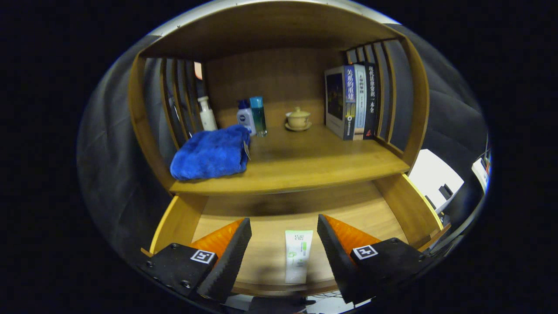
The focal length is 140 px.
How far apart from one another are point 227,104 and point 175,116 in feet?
0.804

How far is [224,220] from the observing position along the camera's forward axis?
12.56 inches

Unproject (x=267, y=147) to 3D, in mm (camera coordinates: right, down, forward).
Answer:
(-45, -48, 393)

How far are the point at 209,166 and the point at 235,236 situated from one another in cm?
20.8

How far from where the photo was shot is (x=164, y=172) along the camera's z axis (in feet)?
0.786

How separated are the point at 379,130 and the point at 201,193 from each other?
20.00 inches

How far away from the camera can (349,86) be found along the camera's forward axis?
297 millimetres

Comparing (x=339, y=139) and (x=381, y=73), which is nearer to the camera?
(x=381, y=73)

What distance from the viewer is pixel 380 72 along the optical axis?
0.774 ft

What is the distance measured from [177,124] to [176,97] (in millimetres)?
96

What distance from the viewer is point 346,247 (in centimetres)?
7.7

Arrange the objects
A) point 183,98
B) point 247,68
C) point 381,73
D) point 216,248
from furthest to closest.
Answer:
point 247,68 > point 183,98 > point 381,73 > point 216,248

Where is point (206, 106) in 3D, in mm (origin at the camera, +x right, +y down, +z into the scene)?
(-262, -221, 401)

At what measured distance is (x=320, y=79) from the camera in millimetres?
446

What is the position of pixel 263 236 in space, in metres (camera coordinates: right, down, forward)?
(-0.042, 0.186, 0.275)

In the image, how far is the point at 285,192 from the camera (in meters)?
0.247

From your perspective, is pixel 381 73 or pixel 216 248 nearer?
pixel 216 248

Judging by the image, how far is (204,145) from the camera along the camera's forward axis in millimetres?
300

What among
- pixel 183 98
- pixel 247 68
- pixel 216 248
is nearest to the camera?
pixel 216 248

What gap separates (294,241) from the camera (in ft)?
0.828

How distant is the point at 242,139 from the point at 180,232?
30.7cm

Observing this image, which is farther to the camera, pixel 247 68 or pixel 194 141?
pixel 247 68

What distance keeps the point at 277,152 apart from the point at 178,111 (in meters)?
0.319
